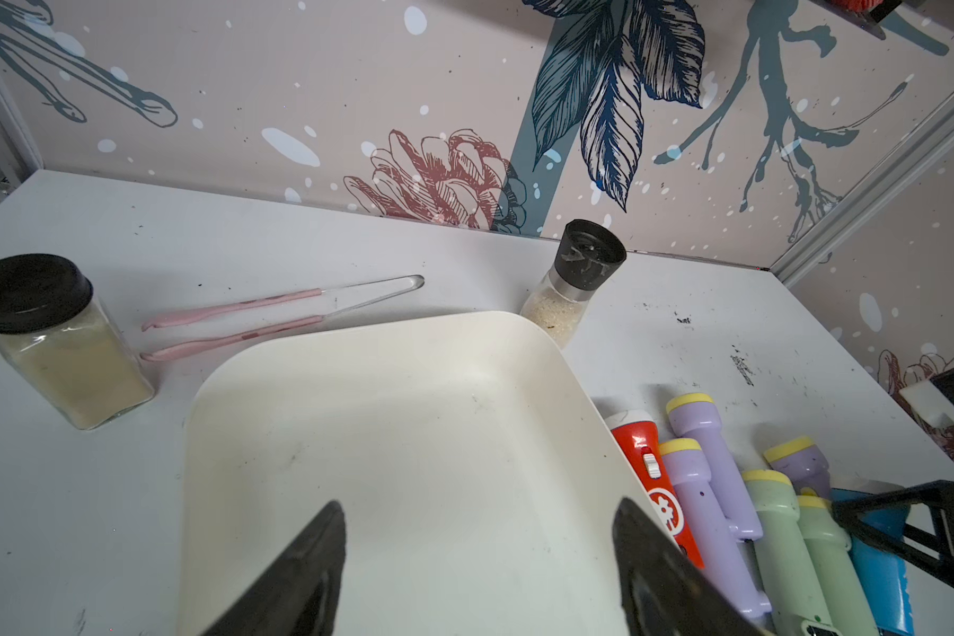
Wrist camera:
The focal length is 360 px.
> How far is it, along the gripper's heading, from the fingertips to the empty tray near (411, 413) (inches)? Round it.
7 in
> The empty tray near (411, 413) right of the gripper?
no
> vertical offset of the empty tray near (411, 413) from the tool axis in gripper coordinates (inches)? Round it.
down by 5 in
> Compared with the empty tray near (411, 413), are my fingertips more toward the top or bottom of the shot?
bottom
